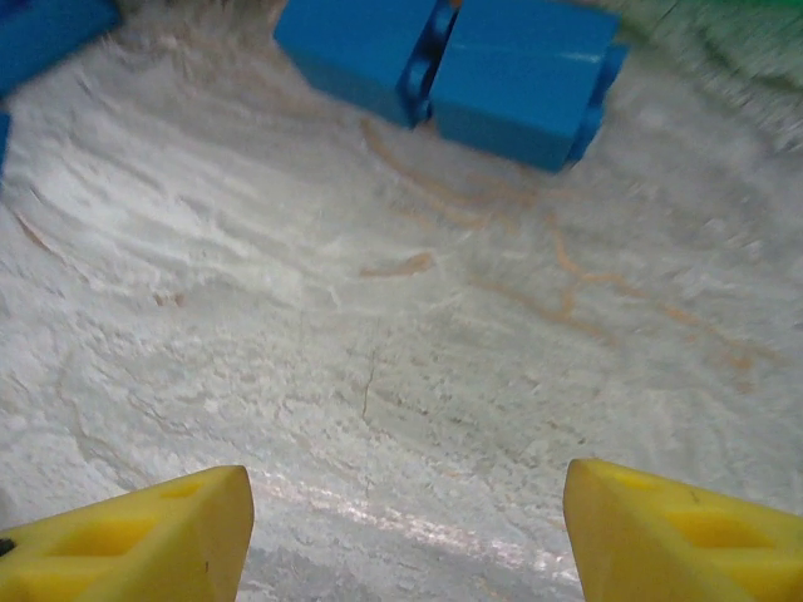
Scanning sideways across the image, starting from which edge, left or right, would the blue brick near column 528, row 72 turn up sooner? right
Would shifting the blue brick near column 528, row 72 a little to the left in the picture bring it closer to the blue lego near column 40, row 30 there? yes
Suppose the blue lego near column 40, row 30 moved straight down the image without any sideways drift. Would it end up in the left half of the frame? yes
